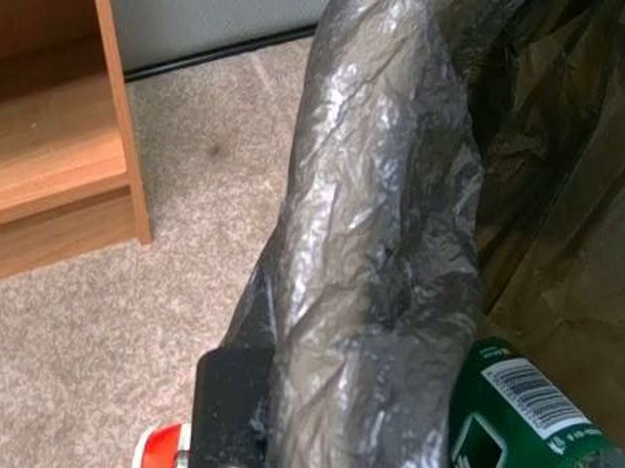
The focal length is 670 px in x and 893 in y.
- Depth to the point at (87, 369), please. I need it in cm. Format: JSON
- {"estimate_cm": 60.3}
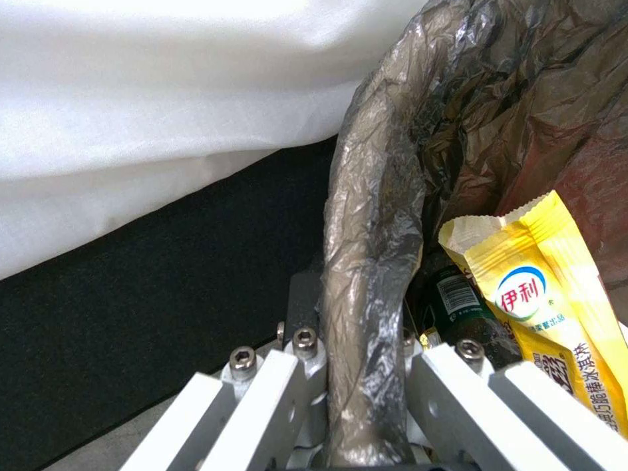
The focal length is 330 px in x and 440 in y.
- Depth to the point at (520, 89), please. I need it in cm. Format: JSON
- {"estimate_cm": 18.1}
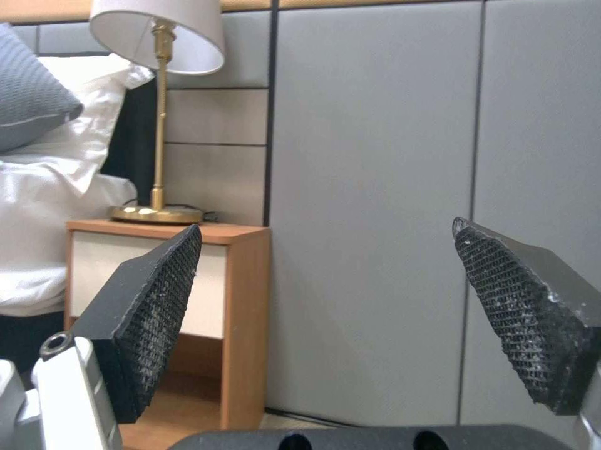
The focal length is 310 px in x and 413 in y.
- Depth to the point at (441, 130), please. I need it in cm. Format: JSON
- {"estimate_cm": 80.2}
